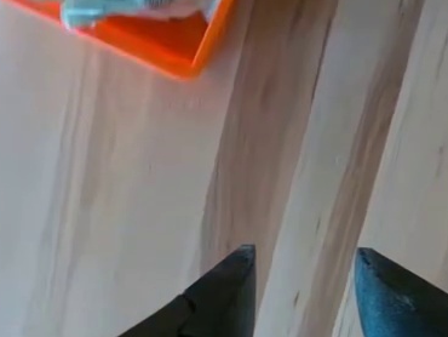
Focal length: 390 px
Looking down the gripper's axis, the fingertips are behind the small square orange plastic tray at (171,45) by 13 centimetres.
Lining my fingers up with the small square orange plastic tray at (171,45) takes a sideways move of 7 centimetres left.
